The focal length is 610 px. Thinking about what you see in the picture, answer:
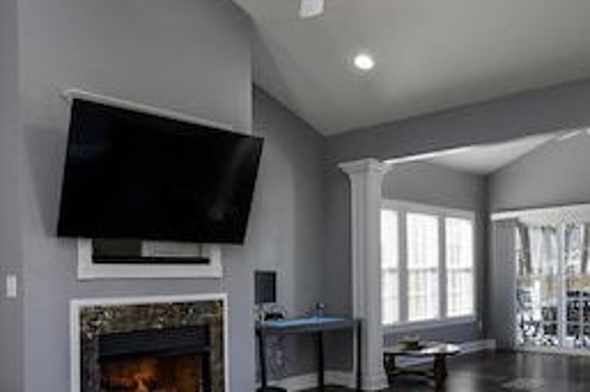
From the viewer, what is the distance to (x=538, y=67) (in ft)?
15.5

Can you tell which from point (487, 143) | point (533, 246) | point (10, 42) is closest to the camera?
point (10, 42)

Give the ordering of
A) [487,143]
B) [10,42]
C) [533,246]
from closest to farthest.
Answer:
[10,42]
[487,143]
[533,246]

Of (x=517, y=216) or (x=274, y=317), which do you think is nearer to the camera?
(x=274, y=317)

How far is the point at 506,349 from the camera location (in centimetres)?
850

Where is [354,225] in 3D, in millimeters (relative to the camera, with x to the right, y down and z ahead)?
(600, 341, 6151)

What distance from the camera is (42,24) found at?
3.69m

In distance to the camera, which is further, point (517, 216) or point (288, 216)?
point (517, 216)

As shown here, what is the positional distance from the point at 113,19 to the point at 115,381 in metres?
2.34

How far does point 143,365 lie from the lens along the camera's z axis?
157 inches

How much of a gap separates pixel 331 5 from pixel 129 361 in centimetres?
289

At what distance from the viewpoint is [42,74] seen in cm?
364

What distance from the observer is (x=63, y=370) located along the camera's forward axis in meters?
3.48

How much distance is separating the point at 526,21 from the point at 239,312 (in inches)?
112

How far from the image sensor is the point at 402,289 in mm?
7214

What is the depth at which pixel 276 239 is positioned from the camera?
5984 mm

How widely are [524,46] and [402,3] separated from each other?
0.93 meters

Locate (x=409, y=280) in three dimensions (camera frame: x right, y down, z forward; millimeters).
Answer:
(1401, 1080, 7367)

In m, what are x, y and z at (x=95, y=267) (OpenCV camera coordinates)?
(-1.24, 0.46, 3.72)

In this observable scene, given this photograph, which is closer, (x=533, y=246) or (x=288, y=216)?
(x=288, y=216)

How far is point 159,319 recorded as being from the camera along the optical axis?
13.0ft

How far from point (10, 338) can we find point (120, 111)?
4.86ft

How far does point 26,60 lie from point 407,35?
266 cm
